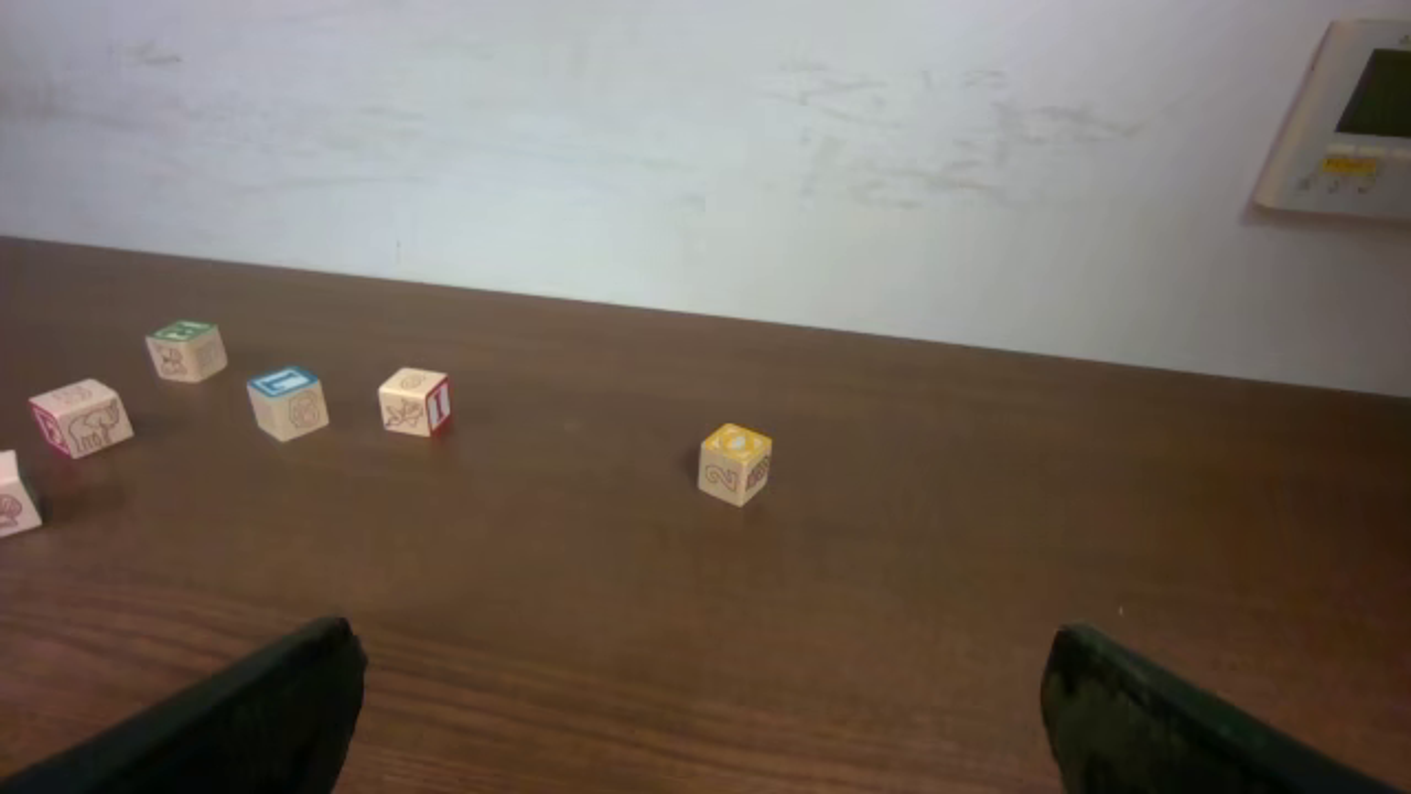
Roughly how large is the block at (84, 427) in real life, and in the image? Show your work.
Actual size ~ 3.7 cm
Opposite edges: (69, 387), (94, 451)
Size in the image = sqrt((94 - 69)**2 + (451 - 387)**2) = 69 px
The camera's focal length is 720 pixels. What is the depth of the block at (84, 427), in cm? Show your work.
Distance = focal length * actual size / size in the image = 720 * 3.7 / 69 = 38.6 cm
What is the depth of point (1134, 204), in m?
0.546
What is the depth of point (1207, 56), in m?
0.492
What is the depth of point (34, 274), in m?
0.611
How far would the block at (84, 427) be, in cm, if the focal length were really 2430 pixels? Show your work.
Distance = focal length * actual size / size in the image = 2430 * 3.7 / 69 = 130.3 cm
